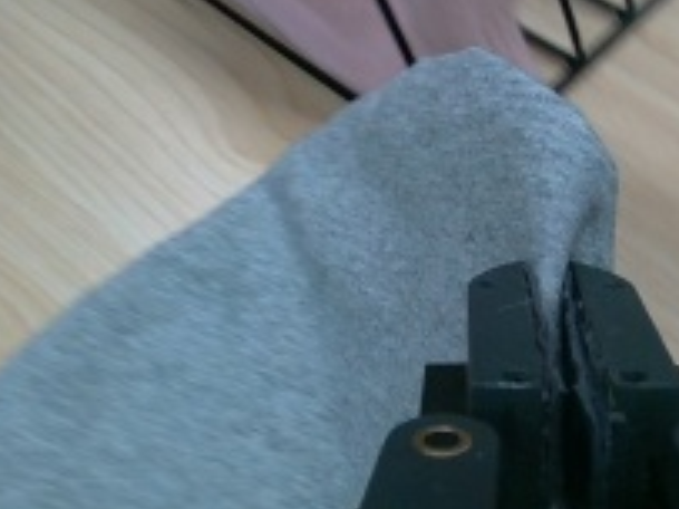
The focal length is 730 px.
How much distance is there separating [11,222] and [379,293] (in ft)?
0.464

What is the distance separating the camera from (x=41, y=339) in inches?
8.86

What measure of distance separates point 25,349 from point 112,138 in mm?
82

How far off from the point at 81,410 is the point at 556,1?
21.1 centimetres

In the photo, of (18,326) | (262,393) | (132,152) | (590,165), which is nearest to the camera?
(590,165)

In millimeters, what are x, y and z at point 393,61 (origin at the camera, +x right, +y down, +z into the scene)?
(18, -63, 240)

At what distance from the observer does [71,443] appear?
8.22 inches

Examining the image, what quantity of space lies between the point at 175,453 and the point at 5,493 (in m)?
0.043

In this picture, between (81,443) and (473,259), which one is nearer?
(473,259)

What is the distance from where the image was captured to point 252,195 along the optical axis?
229mm

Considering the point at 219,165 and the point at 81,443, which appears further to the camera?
the point at 219,165

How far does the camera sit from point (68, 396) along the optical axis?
215mm

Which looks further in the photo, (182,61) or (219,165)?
(182,61)

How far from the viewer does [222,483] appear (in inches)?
7.67

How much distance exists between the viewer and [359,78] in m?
0.254

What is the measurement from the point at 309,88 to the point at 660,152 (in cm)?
12.5

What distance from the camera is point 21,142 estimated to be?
27.8 cm

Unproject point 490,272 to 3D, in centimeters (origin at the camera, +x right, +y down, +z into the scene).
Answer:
(2.3, 0.3, 10.9)

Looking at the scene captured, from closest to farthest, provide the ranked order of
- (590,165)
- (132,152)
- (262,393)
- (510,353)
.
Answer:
(510,353) < (590,165) < (262,393) < (132,152)

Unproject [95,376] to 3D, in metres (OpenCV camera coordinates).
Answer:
(-0.066, 0.034, 0.217)

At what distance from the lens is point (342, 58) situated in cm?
25.6

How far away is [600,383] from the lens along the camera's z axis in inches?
3.03

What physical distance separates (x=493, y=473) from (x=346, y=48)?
8.25 inches
